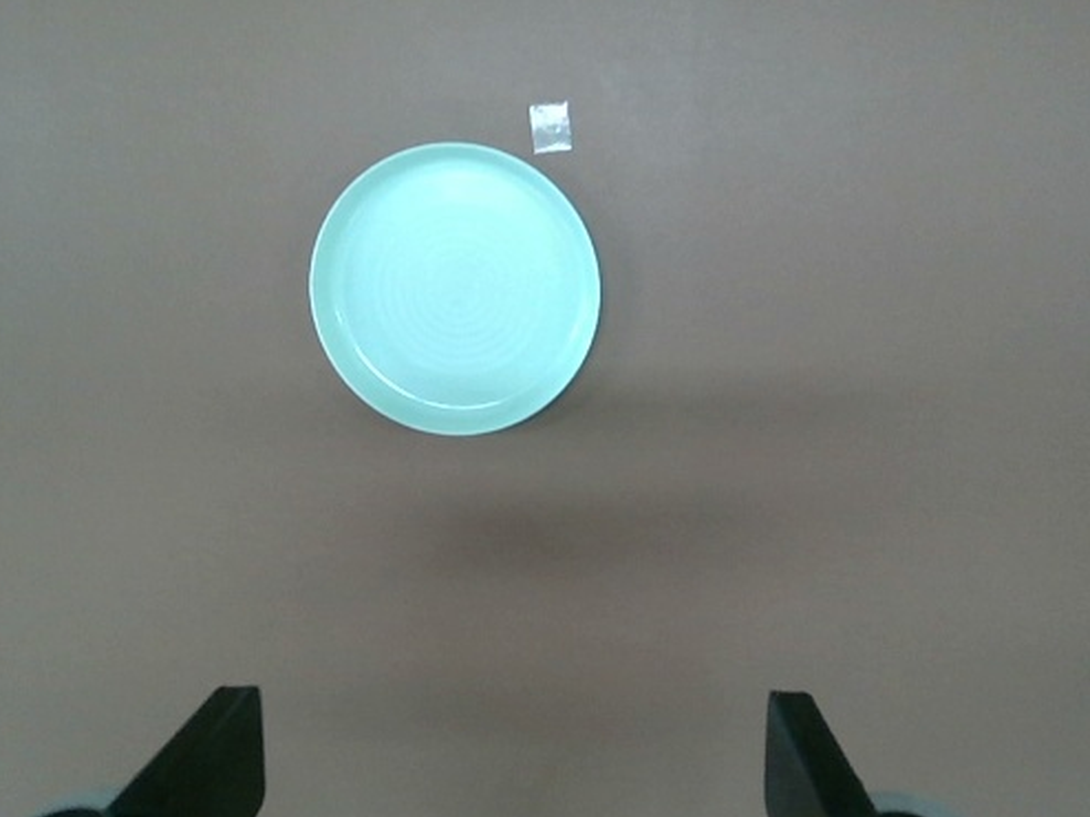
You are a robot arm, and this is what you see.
Across, is the pale green plate bigger than 44cm? Answer yes or no.
Answer: No
I want to know how far the pale green plate is from the camera. Give it in centimeters.
Answer: Roughly 55cm.
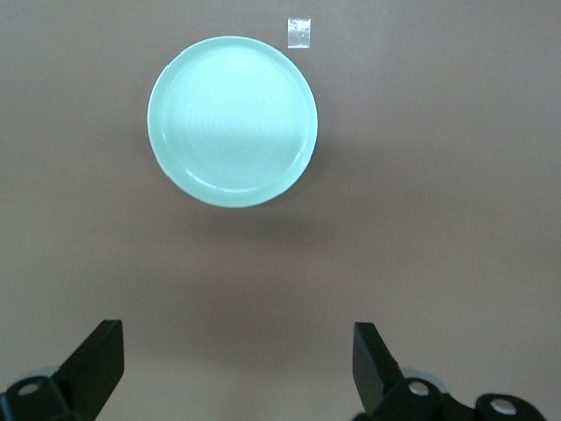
Across, is the green plate bigger than 10cm? Answer yes or no.
Answer: Yes
I want to know how far the green plate is from the camera. Give it in centimeters.
Answer: Roughly 43cm.
